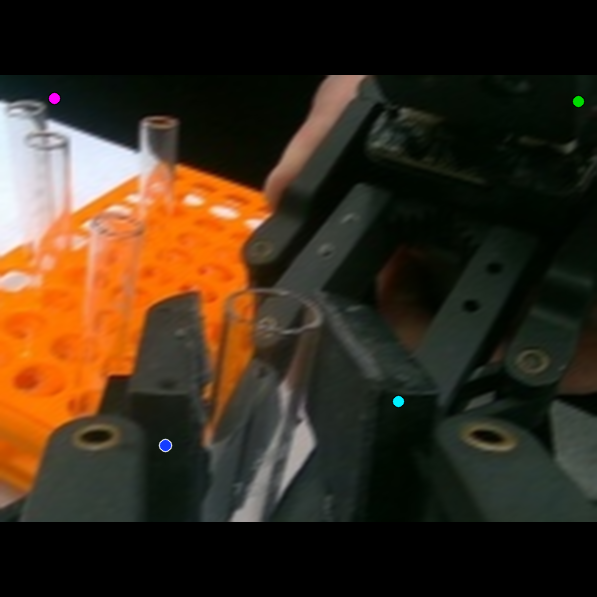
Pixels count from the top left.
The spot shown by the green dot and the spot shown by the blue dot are 9.2 cm apart.
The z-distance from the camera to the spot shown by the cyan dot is 7.4 cm.
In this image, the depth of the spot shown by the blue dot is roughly 7.3 cm.
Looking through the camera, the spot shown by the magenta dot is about 125.7 cm away.
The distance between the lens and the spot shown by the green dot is 11.4 cm.
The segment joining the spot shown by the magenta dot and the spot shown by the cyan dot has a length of 137.3 cm.
